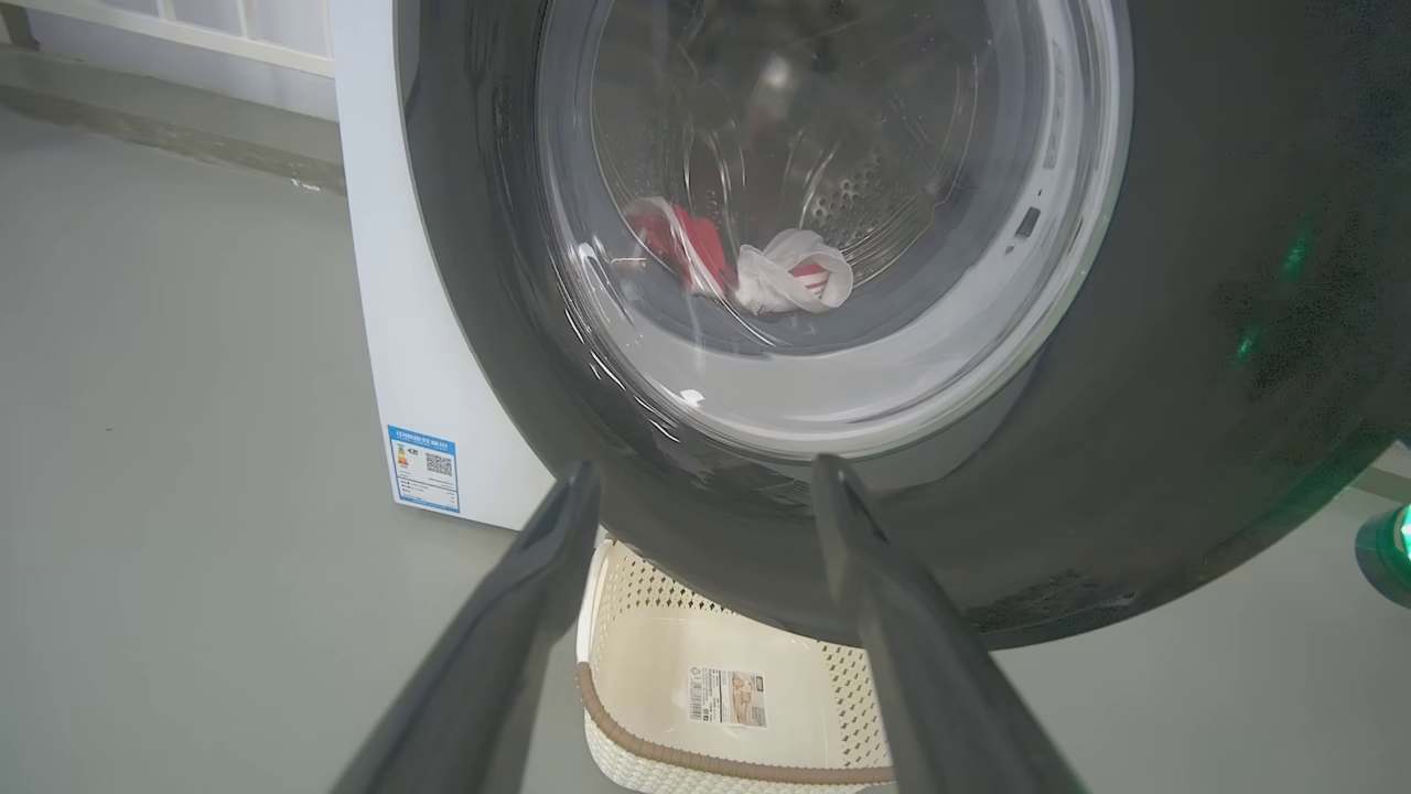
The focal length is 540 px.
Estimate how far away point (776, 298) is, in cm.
47.8
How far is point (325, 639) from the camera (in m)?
0.492
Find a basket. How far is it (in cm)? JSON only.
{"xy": [728, 701], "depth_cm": 51.2}
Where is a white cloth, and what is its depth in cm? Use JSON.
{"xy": [786, 285], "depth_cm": 47.6}
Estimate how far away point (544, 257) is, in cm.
39.2
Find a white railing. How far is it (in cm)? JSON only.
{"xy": [271, 31], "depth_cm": 94.5}
